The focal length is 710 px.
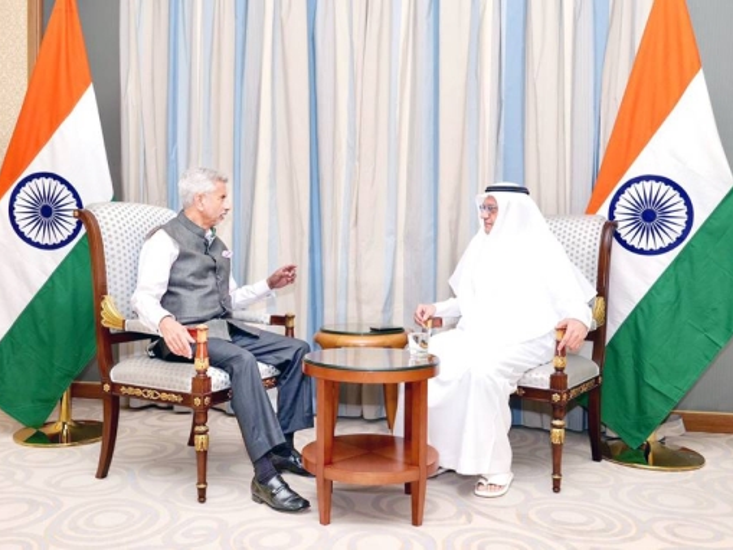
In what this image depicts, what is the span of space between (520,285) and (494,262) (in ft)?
0.52

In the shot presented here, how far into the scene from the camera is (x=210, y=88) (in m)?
3.98

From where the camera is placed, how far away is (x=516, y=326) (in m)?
3.08

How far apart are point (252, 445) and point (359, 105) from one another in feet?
6.68

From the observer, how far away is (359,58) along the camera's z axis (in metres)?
3.85

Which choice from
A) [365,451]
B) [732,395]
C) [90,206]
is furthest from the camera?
[732,395]

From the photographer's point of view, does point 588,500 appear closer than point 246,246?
Yes

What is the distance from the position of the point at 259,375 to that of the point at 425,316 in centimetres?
87

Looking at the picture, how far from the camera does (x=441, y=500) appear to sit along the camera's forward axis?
2.73 metres

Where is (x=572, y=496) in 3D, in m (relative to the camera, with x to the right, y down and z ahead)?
(0.81, 0.87, 2.80)

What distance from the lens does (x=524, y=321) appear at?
308 cm

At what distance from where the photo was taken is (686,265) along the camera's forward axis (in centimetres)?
328

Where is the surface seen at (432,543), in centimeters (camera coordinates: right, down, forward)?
(22, 87, 231)

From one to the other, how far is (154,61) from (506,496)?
2.99 m

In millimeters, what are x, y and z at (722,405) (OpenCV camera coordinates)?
(1885, 691, 3796)

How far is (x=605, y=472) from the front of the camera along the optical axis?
3117 mm

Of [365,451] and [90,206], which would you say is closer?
[365,451]

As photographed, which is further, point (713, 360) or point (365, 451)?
point (713, 360)

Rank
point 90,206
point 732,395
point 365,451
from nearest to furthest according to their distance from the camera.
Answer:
point 365,451 < point 90,206 < point 732,395

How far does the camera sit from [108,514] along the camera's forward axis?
250cm

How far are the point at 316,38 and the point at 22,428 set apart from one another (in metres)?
2.61

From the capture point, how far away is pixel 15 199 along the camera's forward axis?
3504 millimetres

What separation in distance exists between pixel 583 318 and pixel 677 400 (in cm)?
73
